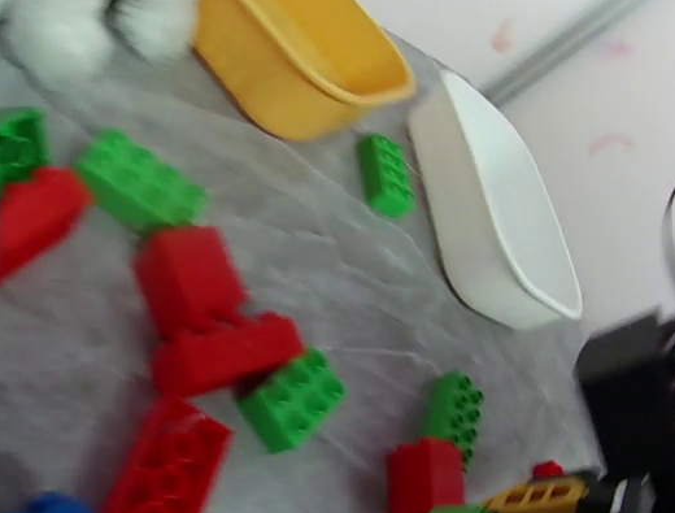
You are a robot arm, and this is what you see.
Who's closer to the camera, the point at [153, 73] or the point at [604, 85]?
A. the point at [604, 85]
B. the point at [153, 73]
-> B. the point at [153, 73]
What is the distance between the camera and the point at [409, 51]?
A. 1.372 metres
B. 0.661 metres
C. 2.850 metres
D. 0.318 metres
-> B. 0.661 metres
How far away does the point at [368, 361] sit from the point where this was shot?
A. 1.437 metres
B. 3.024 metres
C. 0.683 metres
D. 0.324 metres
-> D. 0.324 metres
